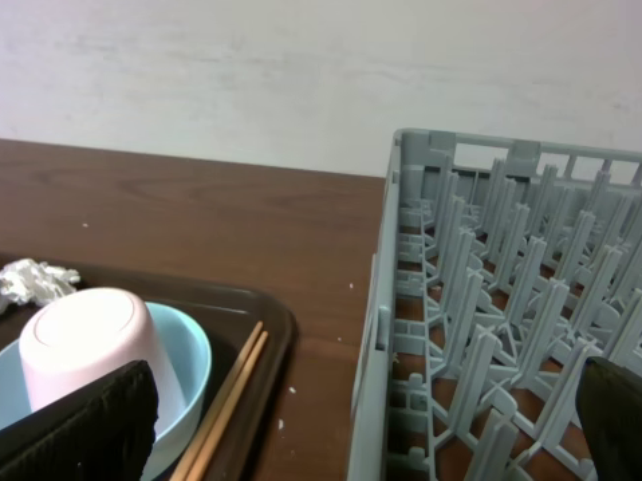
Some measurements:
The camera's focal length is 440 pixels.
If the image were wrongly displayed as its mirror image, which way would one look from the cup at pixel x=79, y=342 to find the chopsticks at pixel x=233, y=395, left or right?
left
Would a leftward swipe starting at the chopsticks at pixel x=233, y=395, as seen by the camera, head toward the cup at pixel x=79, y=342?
yes
